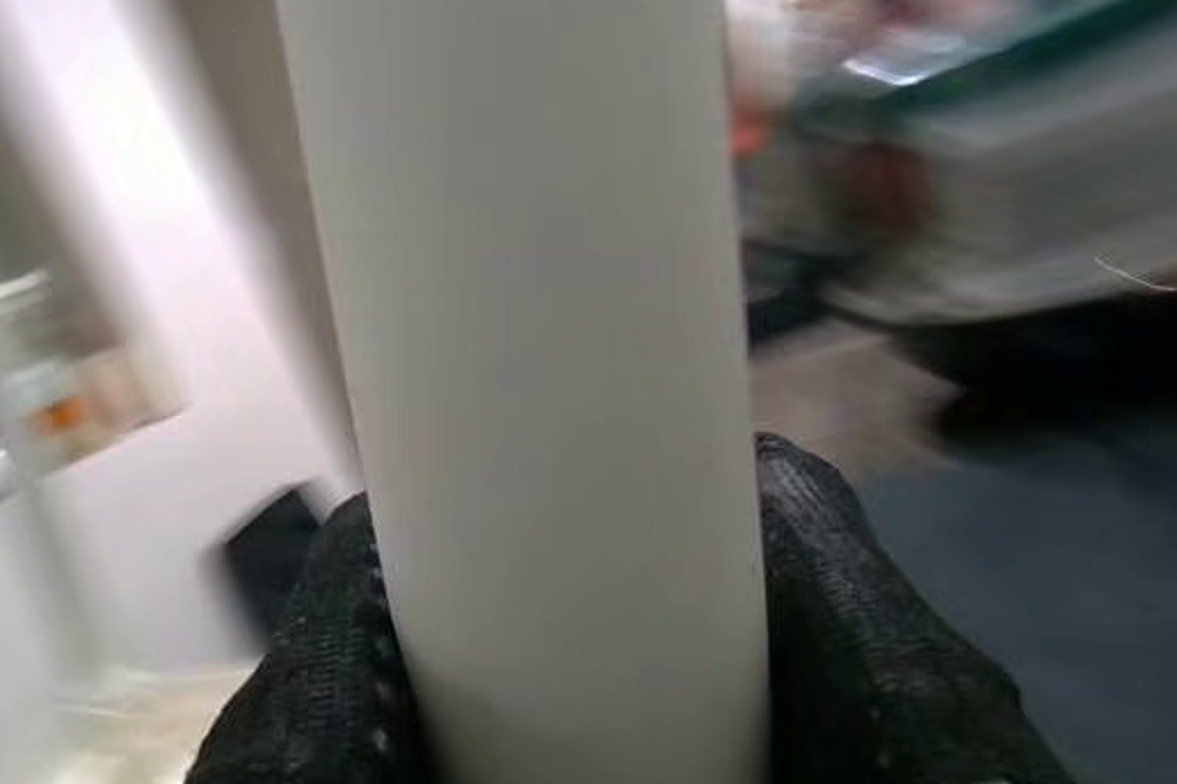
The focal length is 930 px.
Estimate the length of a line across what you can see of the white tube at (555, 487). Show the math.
Physical size: about 2.6 cm
Endpoints: (374, 501), (750, 474)
Apparent size = sqrt((750 - 374)^2 + (501 - 474)^2) = 377 px
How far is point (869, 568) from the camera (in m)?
0.067
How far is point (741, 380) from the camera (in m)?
0.062
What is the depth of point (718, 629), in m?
0.063
